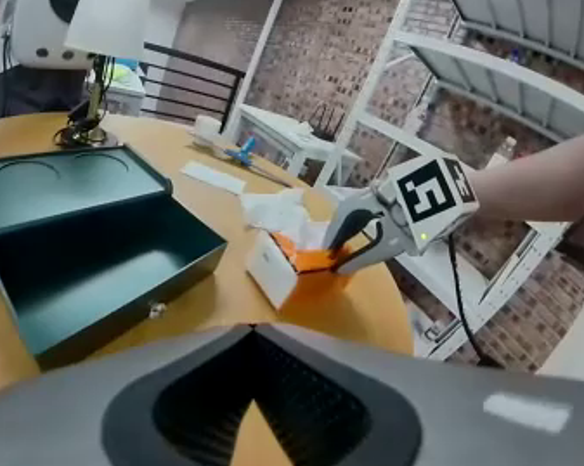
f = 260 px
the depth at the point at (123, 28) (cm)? 32.6 centimeters
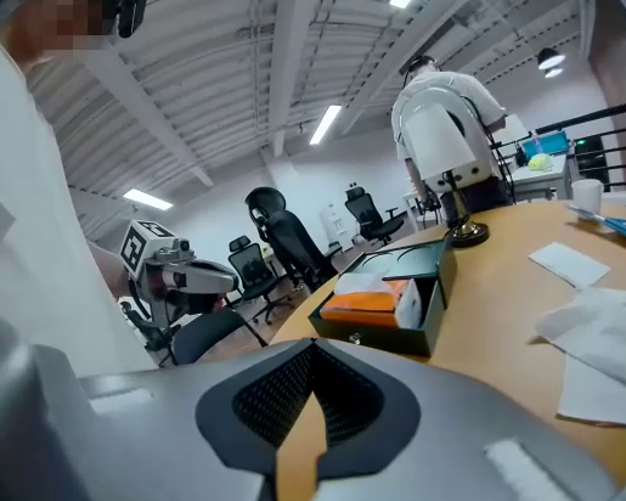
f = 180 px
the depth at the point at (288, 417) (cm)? 7.7 centimeters
